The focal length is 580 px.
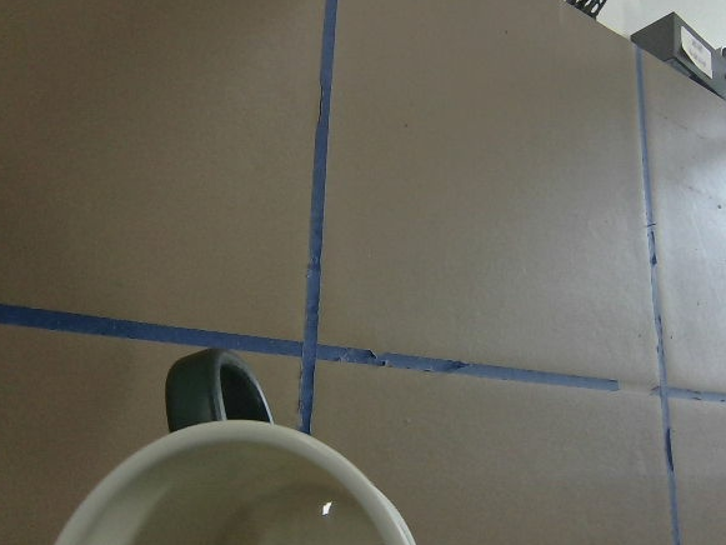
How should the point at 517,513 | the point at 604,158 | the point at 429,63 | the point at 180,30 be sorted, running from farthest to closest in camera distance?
1. the point at 604,158
2. the point at 429,63
3. the point at 517,513
4. the point at 180,30

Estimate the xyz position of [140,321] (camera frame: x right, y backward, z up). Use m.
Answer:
(-0.126, -0.330, -0.028)

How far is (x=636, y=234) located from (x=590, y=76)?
0.567ft

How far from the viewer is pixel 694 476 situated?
0.58 metres

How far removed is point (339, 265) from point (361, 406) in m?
0.10

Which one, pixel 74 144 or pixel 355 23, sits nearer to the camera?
pixel 74 144

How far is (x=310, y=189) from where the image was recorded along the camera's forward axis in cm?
40.5

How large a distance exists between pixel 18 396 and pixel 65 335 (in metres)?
0.04

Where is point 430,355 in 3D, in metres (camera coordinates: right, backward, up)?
(0.051, -0.434, -0.062)

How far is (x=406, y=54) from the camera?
475 mm

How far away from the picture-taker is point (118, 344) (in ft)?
1.05

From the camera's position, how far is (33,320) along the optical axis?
0.992ft

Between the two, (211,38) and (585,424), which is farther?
(585,424)

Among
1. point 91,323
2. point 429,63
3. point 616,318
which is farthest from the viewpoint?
point 616,318

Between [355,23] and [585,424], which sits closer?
[355,23]

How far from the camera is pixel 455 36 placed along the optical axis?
1.672ft

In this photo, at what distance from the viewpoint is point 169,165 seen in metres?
0.35

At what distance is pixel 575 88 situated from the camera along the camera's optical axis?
0.59 metres

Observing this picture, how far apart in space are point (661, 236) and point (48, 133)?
586mm

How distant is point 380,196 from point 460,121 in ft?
0.38

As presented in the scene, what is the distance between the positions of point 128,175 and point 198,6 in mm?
130

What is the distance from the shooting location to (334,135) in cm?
42.3

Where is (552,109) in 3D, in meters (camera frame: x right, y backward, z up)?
(0.186, -0.565, 0.160)
